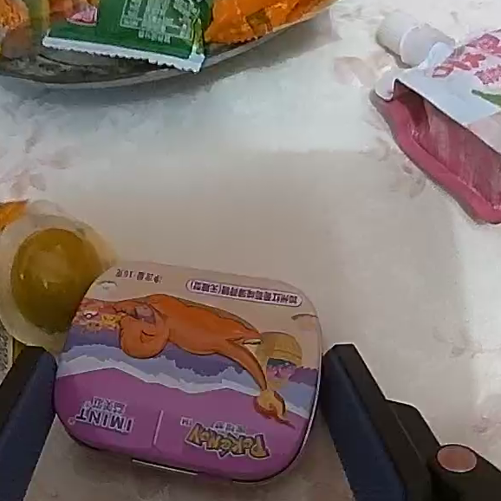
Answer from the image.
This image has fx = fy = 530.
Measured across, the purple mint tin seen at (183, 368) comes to 58 millimeters.
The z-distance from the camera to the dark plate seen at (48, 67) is 190 millimeters.
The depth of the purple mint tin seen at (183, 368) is 113 millimeters.
